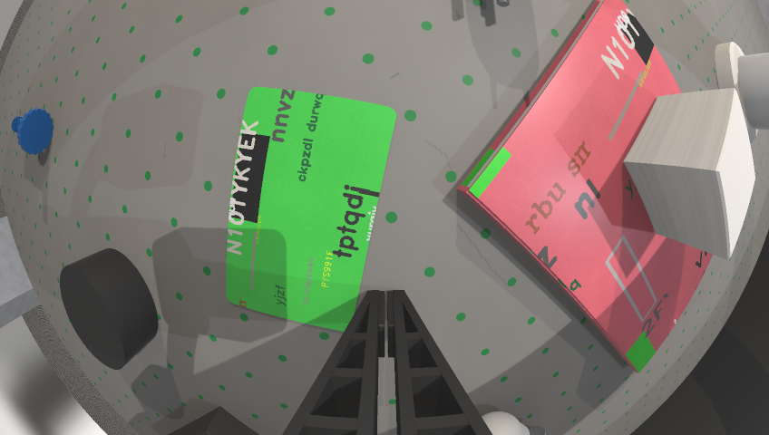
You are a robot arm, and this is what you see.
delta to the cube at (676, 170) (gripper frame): 9.8 cm right / 5.9 cm up / 3.3 cm back
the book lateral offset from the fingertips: 7.7 cm right
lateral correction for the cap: 11.7 cm left
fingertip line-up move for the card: 2.8 cm left / 3.9 cm up
